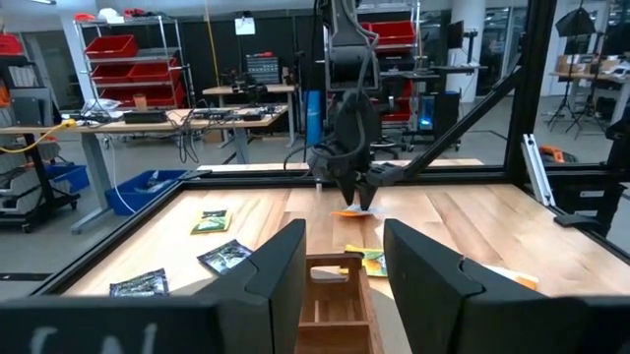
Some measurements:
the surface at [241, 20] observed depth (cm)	425.9
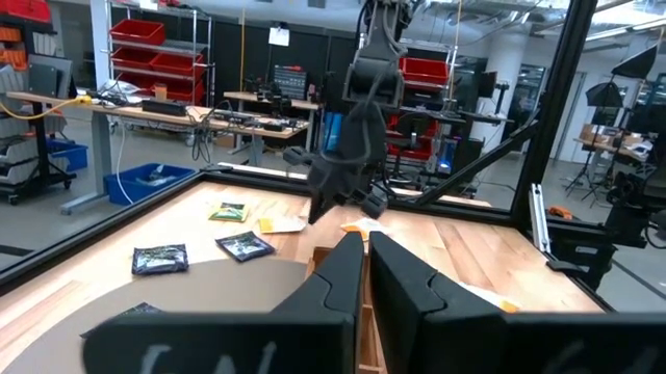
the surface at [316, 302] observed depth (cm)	6.2
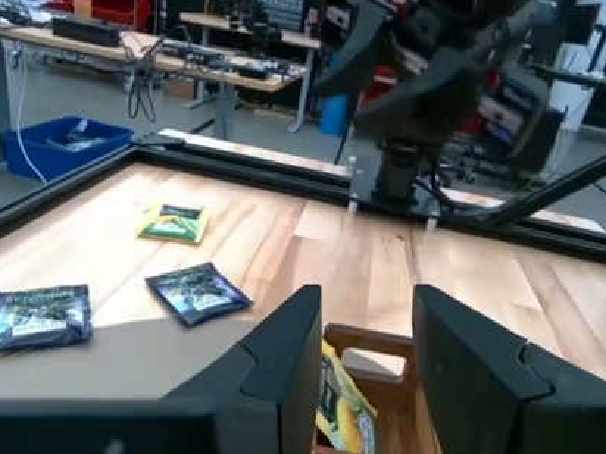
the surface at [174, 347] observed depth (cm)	34.8
